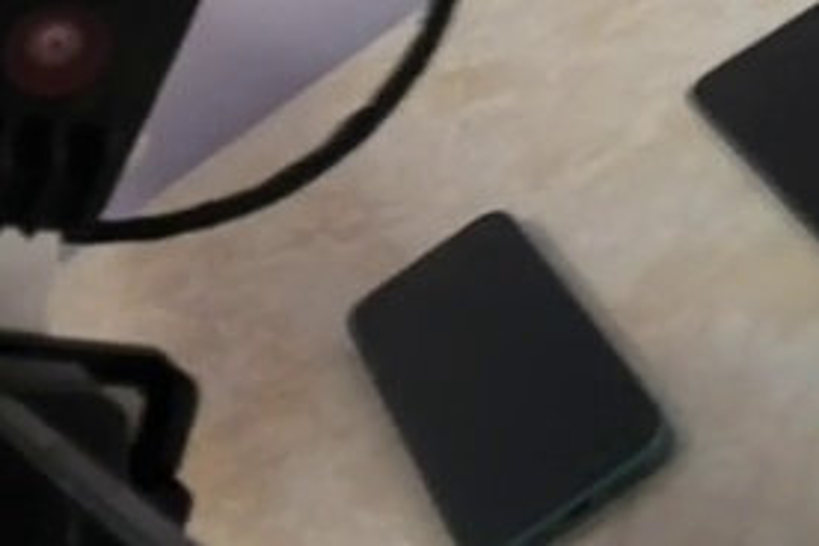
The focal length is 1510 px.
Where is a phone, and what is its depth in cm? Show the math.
Location: (520, 410)
Edge pixels: (410, 454), (594, 324)
Span in the image = sqrt((594 - 410)^2 + (454 - 324)^2) = 225 px
Physical span ≈ 7.0 cm
Distance = focal length * physical span / span in the image = 1510 * 7.0 / 225 = 47.0 cm
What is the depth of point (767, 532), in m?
0.371
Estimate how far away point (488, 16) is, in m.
0.677
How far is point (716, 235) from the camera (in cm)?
46.9
